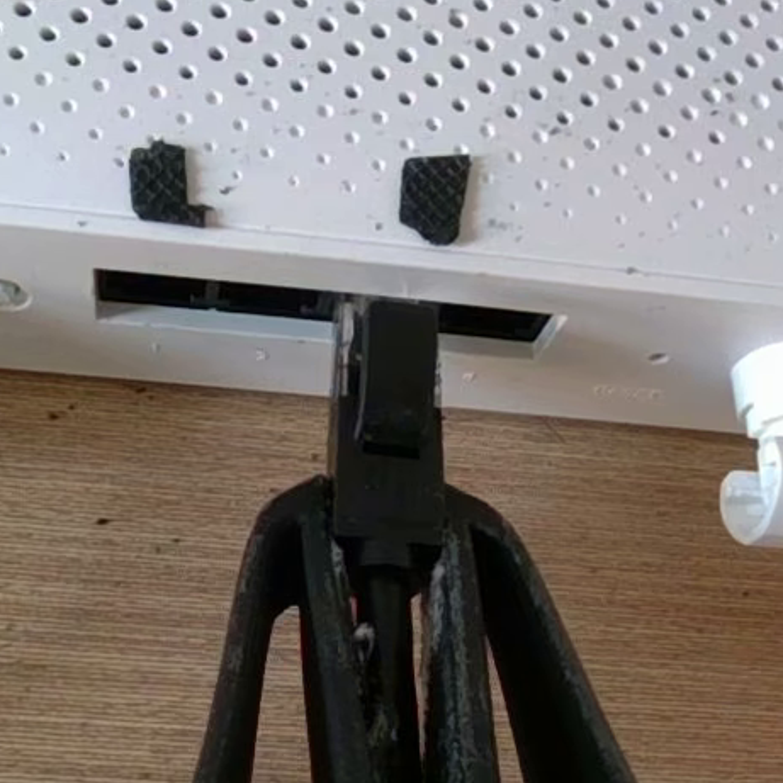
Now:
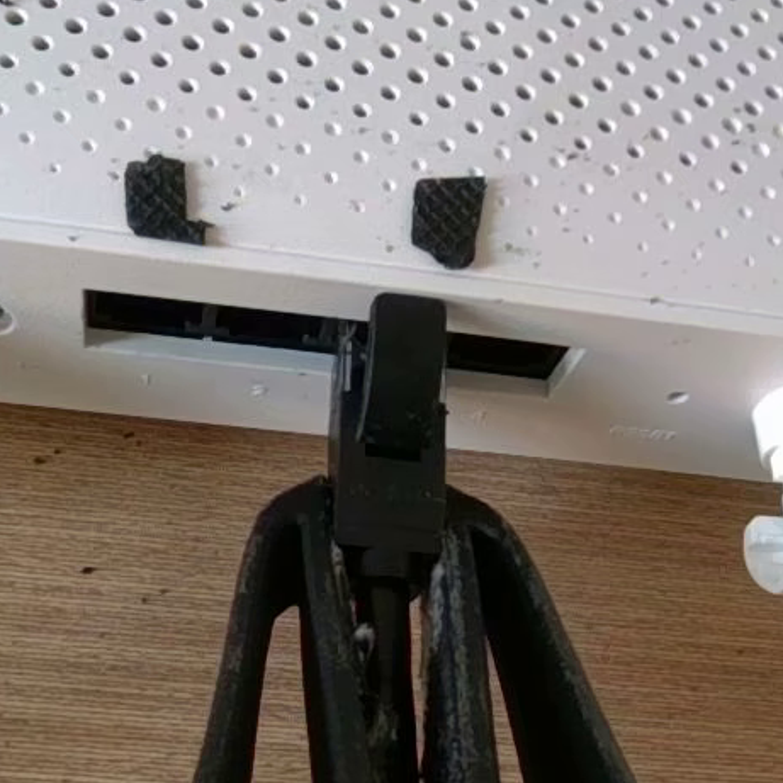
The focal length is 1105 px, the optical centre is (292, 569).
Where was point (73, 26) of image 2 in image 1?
[79, 15]
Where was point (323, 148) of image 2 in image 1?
[316, 130]
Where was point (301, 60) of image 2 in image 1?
[295, 43]
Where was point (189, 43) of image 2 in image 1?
[188, 29]
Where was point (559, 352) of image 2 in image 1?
[543, 319]
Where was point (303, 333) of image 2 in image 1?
[301, 304]
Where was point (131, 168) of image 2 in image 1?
[135, 155]
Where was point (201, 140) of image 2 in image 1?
[200, 125]
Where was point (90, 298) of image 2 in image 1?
[100, 276]
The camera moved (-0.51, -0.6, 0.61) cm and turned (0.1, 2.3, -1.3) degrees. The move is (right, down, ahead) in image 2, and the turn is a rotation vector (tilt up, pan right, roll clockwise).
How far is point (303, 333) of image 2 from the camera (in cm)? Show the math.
In image 1: (301, 304)
Lens distortion: small
Without the rotation = (301, 304) rotated by (-0.1, -2.3, 1.3) degrees = (263, 306)
Parallax in x = 263 - 303 = -40 px
Pixels from centre = 263 - 292 = -29 px
Depth = (focal length * move right - pixels from centre * move ahead) / parallax = (1105 * (-0.51) - (-29) * 0.61) / (-40) = (-563.55 - (-17.69)) / (-40) = -545.86 / (-40) = 13.6 cm
